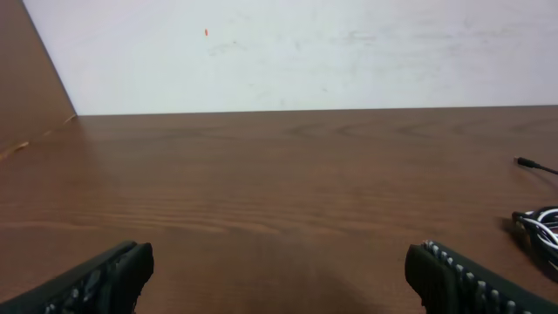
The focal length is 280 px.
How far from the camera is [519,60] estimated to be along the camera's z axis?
0.533 metres

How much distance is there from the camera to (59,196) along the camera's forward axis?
0.400 meters

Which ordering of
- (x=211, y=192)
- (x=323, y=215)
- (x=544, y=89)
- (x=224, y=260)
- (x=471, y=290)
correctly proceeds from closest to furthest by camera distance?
1. (x=471, y=290)
2. (x=224, y=260)
3. (x=323, y=215)
4. (x=211, y=192)
5. (x=544, y=89)

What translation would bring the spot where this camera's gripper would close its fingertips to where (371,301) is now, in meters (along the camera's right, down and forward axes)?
(0.081, 0.093, 0.152)

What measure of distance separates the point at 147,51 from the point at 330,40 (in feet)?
1.192

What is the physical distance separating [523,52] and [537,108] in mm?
115

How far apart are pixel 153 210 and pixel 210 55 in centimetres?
33.7

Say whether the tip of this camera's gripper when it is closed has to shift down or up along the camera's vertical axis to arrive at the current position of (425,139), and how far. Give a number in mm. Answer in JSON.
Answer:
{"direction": "up", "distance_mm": 63}

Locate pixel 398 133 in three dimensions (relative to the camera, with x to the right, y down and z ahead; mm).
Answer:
(208, -43, 502)

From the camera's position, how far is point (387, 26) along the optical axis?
0.515 metres

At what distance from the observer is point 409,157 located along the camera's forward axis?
433 mm

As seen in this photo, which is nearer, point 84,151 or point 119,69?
point 84,151

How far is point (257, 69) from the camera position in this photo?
0.572 meters

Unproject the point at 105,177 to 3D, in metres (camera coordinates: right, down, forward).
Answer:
(-0.270, 0.031, 0.434)

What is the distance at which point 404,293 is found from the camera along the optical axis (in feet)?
0.827

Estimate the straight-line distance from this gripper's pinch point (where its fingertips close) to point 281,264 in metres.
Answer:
0.204

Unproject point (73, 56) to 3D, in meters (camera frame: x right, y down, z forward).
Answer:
(-0.431, -0.210, 0.582)

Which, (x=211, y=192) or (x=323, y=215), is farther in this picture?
(x=211, y=192)

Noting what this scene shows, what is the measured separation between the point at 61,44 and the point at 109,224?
0.451 metres

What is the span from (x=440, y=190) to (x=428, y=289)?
1.038ft

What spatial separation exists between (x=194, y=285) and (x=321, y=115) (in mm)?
409

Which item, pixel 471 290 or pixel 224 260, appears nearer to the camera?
pixel 471 290

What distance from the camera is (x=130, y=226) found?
34.3 centimetres

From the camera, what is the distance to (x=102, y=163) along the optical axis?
0.470 metres

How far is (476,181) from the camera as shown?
14.79 inches

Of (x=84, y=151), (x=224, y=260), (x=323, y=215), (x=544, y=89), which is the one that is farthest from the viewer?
(x=544, y=89)

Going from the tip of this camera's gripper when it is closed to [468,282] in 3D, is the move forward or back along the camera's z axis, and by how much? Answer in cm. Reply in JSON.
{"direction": "back", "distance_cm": 2.4}
